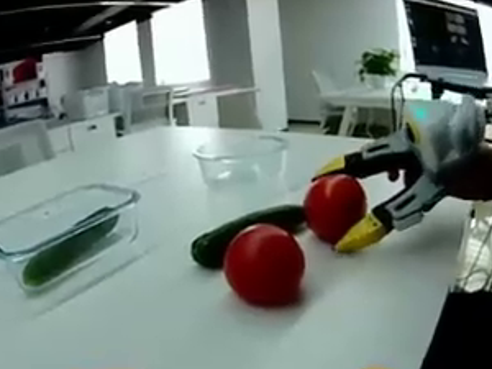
Is the red tomato at <263, 256> located up or down from the small green potted plant at <379, 64>, as seen in the picture?
Answer:
Down
The cucumber at <66, 253> remains still. In the picture, must the small green potted plant at <379, 64> travel down or up to get to it?
Answer:
Down
I need the small green potted plant at <379, 64> at the cucumber at <66, 253>. Do I move it left or right in the picture?
Answer:
Left
Seen from the wrist camera, is moving the small green potted plant at <379, 64> toward the red tomato at <263, 256> a move to the right or to the left?
Answer:
Left
So the gripper opens to 11 cm. Is the red tomato at <263, 256> narrow enough for it?
Answer:
Yep
